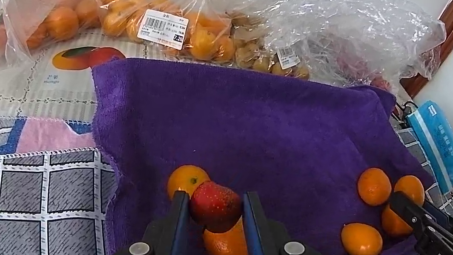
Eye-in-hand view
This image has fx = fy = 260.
Q: In this photo, which edge of the red fruit at x=216, y=204 faces toward the orange at x=374, y=187: left or right?
[A] left [B] right
A: B
Q: If the arm picks up the red fruit at x=216, y=204 and sets it down on the orange at x=374, y=187, is its sideways motion in the image leftward?
[A] no [B] yes
A: A
Q: If the red fruit at x=216, y=204 and the orange at x=374, y=187 were slid sideways until both sat on one line of sight from the camera, which would block the view of the other, the orange at x=374, y=187 or the red fruit at x=216, y=204?
[A] the red fruit [B] the orange
A: A
